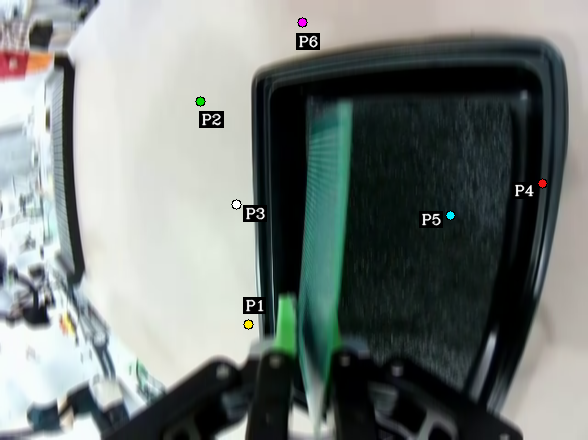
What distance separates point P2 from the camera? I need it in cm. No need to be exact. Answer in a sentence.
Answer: Along the camera's viewing axis, point P2 is 23 centimeters out.
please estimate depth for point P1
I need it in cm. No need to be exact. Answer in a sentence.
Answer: Relative to the camera, point P1 sits at a depth of 24 centimeters.
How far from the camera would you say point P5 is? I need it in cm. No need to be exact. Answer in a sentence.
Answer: Point P5 has a depth from the camera of 13 centimeters.
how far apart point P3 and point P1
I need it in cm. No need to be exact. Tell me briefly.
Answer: From point P3 to point P1 it is 9 centimeters.
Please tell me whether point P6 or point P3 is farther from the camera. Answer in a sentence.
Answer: Measured from the camera, the farther of point P6 and point P3 is point P3.
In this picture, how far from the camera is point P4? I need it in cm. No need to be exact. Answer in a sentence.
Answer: The distance from the camera to point P4 is 9 centimeters.
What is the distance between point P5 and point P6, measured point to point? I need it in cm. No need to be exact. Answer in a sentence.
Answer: Between point P5 and point P6, the distance is 13 centimeters.
